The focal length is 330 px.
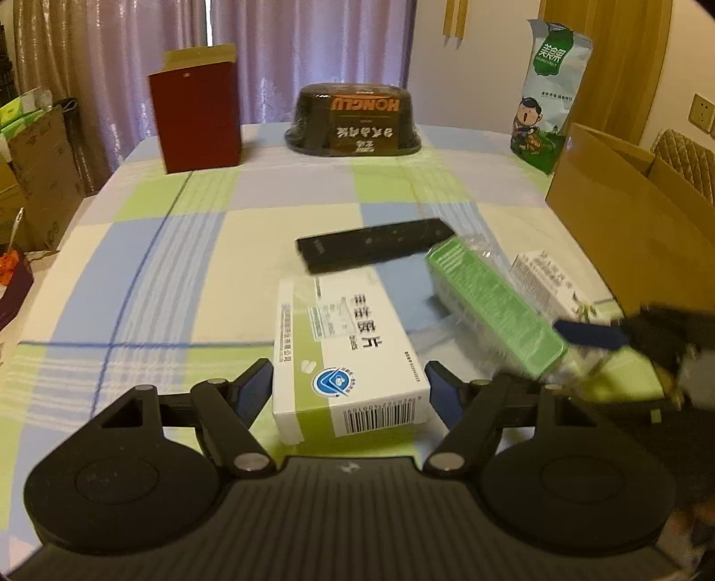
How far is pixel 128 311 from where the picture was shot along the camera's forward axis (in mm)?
234

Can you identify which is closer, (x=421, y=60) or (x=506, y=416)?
(x=506, y=416)

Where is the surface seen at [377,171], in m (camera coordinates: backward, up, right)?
(-0.418, 0.149, 0.036)

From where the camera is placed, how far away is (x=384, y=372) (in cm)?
14.0

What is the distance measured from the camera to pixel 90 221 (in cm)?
31.6

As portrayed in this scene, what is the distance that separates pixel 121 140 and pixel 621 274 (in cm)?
171.7

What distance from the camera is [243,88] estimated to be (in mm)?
1176

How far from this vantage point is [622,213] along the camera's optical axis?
0.858ft

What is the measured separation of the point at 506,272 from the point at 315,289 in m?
0.21

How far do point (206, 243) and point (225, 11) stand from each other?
1.25m

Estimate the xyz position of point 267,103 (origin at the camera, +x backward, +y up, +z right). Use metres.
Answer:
(-1.238, 0.772, -0.350)

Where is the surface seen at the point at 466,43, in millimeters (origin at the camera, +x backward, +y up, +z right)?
(-726, 692, 332)

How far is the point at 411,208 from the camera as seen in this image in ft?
1.18

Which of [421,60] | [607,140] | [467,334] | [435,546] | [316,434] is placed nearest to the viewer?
[435,546]

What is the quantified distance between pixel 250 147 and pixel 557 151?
499mm

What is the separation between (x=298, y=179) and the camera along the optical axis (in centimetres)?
39.3

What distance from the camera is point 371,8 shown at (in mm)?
979

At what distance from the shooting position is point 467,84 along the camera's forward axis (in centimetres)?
78.3

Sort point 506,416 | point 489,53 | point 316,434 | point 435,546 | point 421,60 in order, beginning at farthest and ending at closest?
1. point 421,60
2. point 489,53
3. point 316,434
4. point 506,416
5. point 435,546

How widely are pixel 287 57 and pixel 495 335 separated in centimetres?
139.2

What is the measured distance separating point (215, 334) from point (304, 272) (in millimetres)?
92

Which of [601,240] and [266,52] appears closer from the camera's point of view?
[601,240]
